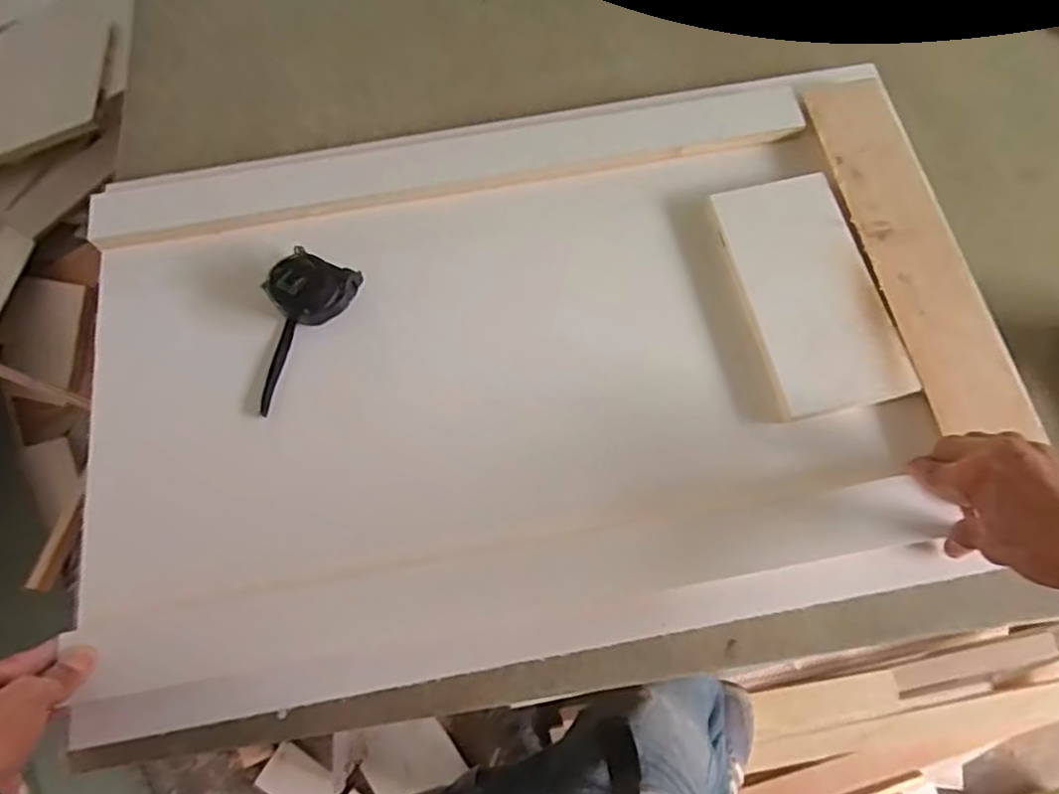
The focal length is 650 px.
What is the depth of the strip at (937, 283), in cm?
56.9
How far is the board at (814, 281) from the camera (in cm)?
56.6
